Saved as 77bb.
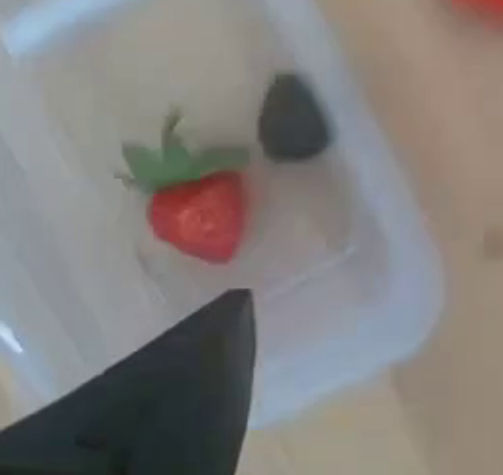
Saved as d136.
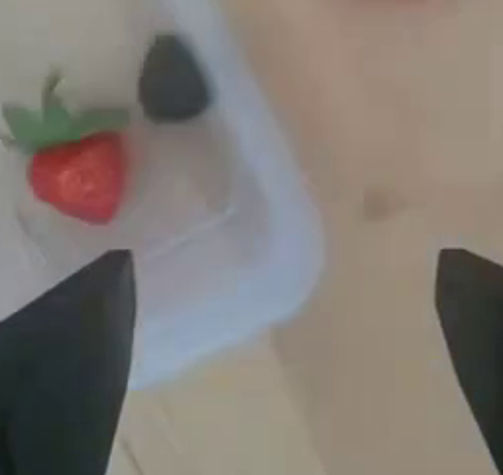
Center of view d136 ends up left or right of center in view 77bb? Right.
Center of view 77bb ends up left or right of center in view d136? Left.
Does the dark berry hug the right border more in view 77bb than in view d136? Yes.
